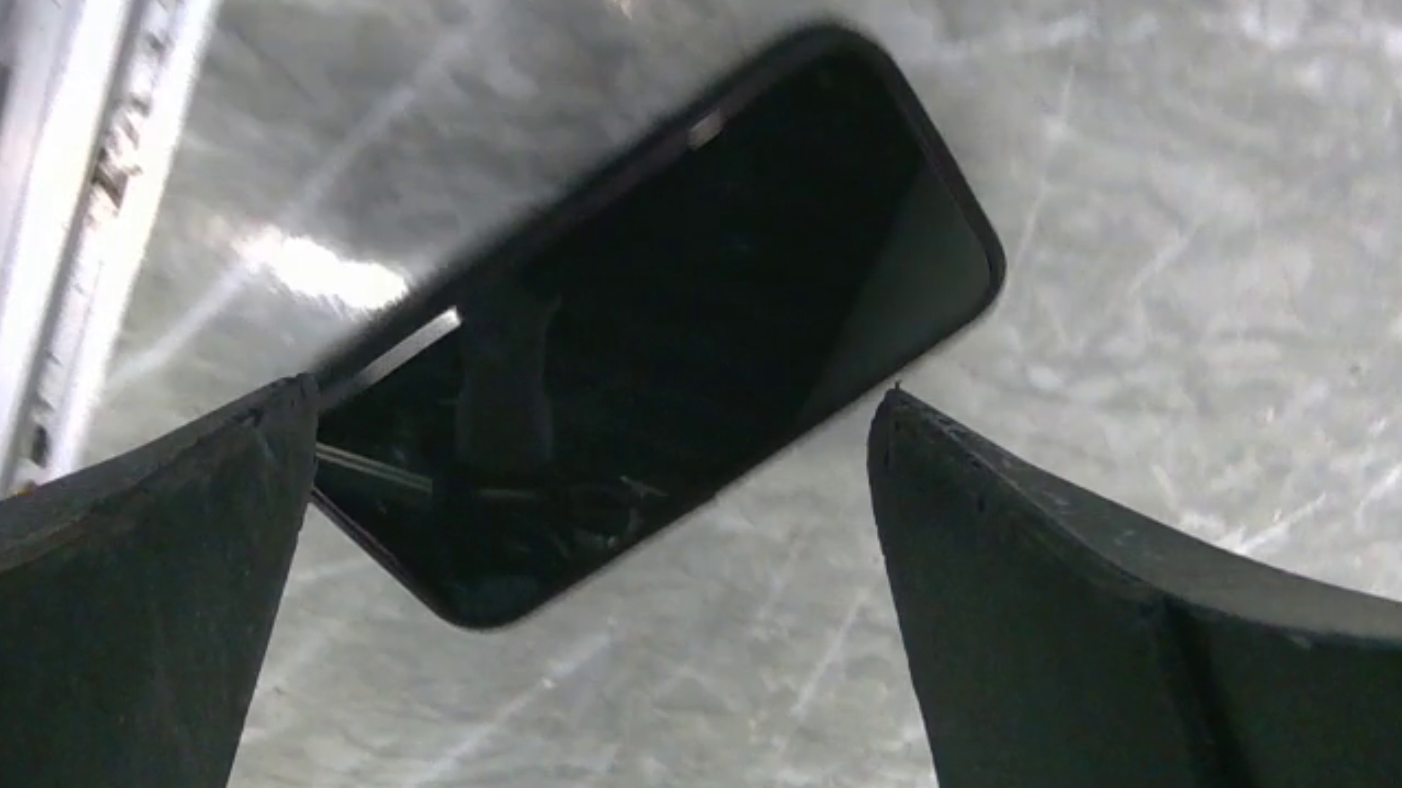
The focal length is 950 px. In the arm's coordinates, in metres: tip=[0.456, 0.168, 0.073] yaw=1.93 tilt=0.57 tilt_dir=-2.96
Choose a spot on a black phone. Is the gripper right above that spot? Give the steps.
Black phone: pixel (608, 363)
Spot straight below the gripper: (574, 299)
Gap right in the image: about 0.007 m
Gap up in the image: about -0.015 m
Image right, in the arm's axes = (cos(yaw), sin(yaw)) = (cos(1.93), sin(1.93)) = (-0.352, 0.936)
Image up, in the arm's axes = (-sin(yaw), cos(yaw)) = (-0.936, -0.352)
Move = gap right * image right + gap up * image up = 0.007 * (-0.352, 0.936) + (-0.015) * (-0.936, -0.352) = (0.012, 0.012) m
New position = tip + move = (0.456, 0.168) + (0.012, 0.012) = (0.468, 0.180) m
Distance to move = sqrt(0.012^2 + 0.012^2) = 0.017 m
Lined up (within 0.02 m)? 0.017 < 0.02, so yes
